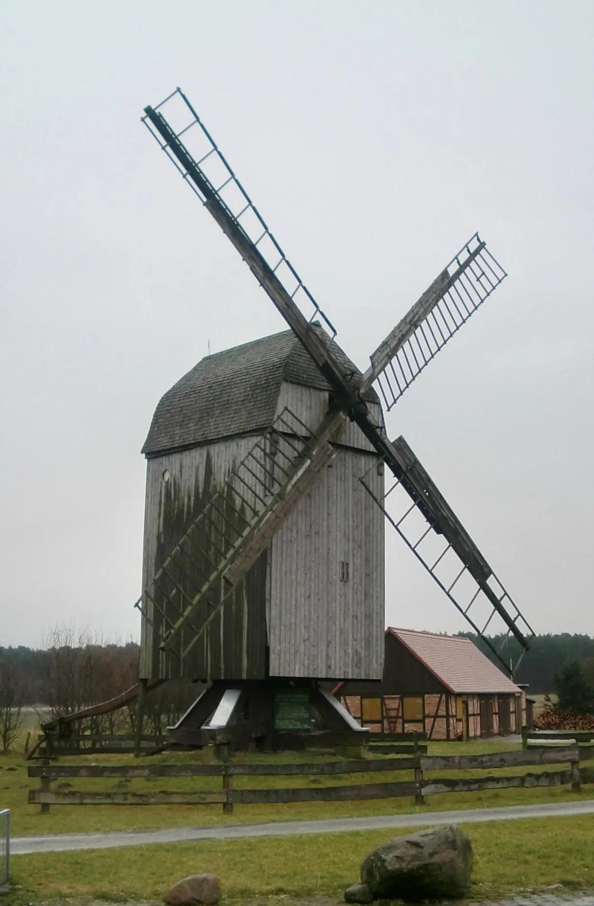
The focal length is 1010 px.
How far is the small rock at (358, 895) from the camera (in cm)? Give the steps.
Endpoints: (343, 896), (372, 896)
Real span ≈ 24.6 cm
Span in pixels = 372 - 343 = 29 px
Depth = focal length × real span / span in pixels = 1010 × 24.6 / 29 = 856.8 cm
